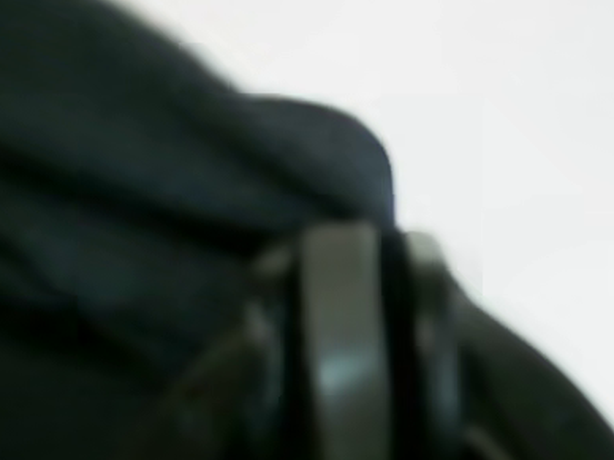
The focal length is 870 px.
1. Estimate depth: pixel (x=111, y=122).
16.2cm
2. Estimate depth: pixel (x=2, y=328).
15.7cm
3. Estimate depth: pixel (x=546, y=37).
16.3cm
